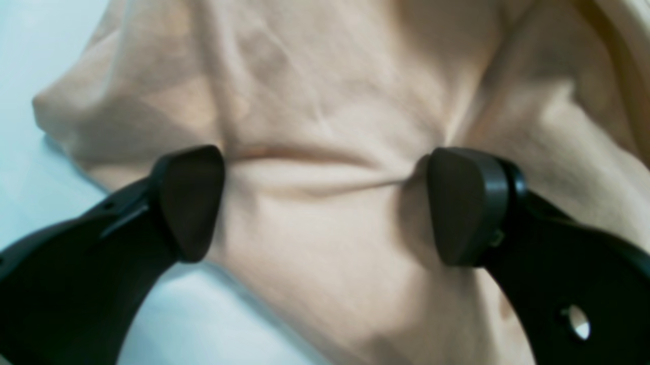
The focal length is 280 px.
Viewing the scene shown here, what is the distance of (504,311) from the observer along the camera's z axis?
3.55 inches

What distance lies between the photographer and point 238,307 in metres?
0.117

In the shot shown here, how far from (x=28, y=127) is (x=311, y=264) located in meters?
0.128

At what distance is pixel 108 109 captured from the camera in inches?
3.63

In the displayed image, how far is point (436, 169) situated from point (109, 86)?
0.368ft

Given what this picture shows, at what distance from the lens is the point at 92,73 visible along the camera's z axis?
0.098 m

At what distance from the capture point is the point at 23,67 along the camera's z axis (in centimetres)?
10.9

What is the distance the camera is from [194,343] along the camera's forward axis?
0.393 ft

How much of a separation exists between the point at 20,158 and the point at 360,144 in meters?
0.140

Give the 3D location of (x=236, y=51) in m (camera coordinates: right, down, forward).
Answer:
(-0.032, -0.045, 0.092)

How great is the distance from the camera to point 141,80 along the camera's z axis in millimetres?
92

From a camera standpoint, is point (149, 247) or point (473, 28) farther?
point (473, 28)

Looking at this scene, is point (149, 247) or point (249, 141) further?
point (249, 141)

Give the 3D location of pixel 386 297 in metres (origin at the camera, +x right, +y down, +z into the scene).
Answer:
(0.020, 0.039, 0.097)

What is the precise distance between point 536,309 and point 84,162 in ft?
0.483

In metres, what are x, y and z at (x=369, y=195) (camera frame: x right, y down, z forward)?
(0.014, 0.004, 0.100)

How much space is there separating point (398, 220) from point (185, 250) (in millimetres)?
69

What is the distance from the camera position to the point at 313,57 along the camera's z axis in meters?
0.094

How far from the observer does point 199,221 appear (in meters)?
0.082

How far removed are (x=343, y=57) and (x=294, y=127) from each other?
0.096 feet

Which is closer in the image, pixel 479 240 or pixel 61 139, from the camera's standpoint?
pixel 479 240
